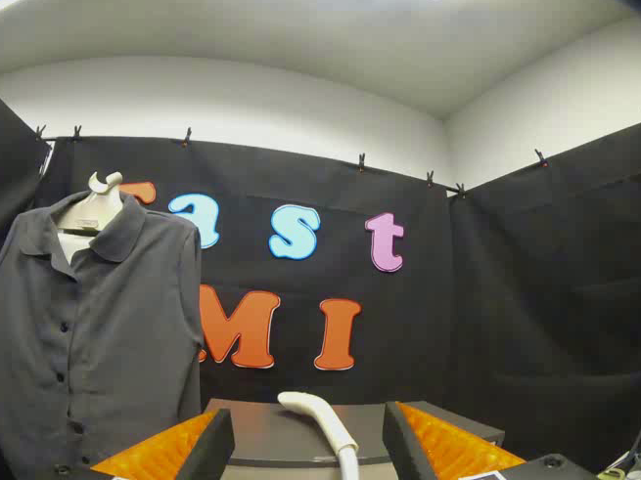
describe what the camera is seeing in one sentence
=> A dark grey sleeveless buttoned shirt hangs on a pale hanger at the left of a black-curtained booth with colourful letters on the back, and orange-padded gripper fingers are at the bottom with a curved white object between them.
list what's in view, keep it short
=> Dark grey sleeveless shirt, pale hanger, black curtains with clips, colourful letters, a dark flat surface, a curved white object and two gripper fingers with orange pads.
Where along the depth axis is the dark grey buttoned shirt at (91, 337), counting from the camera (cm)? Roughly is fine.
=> 40 centimetres.
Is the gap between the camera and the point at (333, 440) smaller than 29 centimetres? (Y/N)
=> N.
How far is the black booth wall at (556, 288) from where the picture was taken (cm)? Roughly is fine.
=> 105 centimetres.
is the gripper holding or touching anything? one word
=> Nothing
